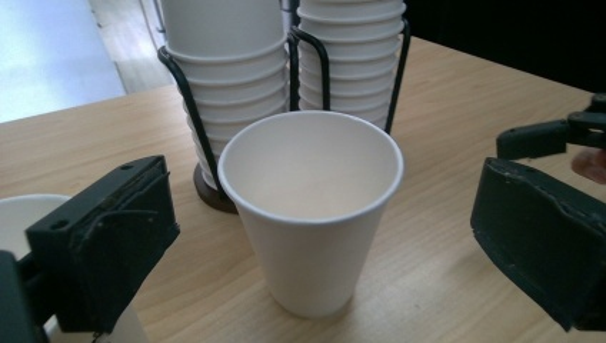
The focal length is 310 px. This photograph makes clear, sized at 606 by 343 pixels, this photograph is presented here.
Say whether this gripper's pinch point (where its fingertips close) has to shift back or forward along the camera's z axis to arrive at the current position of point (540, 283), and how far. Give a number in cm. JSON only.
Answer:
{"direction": "back", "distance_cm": 4.3}

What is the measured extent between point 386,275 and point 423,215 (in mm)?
71

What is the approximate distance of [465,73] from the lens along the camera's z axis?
49.5cm

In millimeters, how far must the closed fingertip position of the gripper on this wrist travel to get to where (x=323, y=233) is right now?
28

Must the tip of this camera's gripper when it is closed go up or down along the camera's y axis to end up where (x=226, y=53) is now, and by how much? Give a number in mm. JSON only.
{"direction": "up", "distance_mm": 77}

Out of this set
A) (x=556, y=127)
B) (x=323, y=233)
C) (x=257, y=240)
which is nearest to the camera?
(x=323, y=233)

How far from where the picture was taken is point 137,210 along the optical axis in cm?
7.4

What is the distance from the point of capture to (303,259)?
14.2 centimetres

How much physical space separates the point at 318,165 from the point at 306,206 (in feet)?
0.097

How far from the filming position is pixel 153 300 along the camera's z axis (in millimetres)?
211

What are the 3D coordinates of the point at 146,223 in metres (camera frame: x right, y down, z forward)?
(-0.039, 0.013, 0.077)

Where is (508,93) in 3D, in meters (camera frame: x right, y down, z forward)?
(0.293, -0.112, 0.440)

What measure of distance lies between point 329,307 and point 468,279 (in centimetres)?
10.4

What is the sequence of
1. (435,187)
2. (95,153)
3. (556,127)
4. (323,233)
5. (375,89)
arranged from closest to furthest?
(323,233) → (556,127) → (375,89) → (435,187) → (95,153)

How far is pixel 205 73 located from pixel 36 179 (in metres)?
0.248

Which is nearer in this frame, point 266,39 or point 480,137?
point 266,39

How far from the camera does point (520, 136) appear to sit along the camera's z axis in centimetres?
21.1

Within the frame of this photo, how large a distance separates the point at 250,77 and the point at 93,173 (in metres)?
0.225

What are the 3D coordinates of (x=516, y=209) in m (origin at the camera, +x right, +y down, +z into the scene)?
(0.051, 0.009, 0.073)

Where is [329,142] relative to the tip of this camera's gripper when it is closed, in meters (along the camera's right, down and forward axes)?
(0.006, -0.020, 0.076)

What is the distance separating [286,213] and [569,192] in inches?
5.97

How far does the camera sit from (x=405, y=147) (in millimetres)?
342

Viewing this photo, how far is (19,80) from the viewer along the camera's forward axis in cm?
138.9

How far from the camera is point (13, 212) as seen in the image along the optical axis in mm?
118

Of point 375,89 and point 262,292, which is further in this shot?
point 375,89

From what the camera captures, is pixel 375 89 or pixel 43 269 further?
pixel 375 89

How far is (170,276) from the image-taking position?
22.5cm
